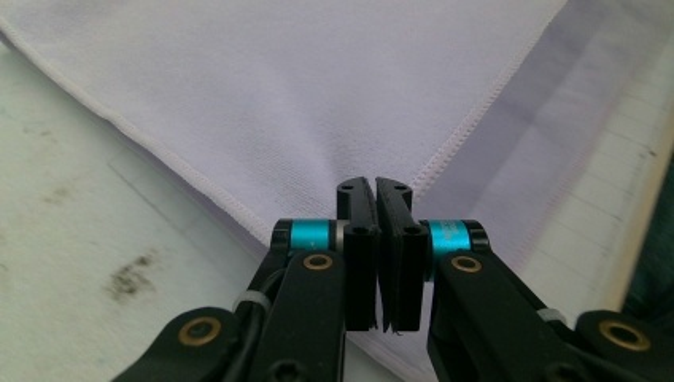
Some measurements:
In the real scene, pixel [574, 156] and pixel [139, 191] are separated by 0.237m, point to point.
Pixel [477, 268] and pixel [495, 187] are 0.121m apart.
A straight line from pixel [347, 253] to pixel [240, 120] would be 0.138m long.
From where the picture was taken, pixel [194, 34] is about 0.234m away.
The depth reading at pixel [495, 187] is 0.177m.
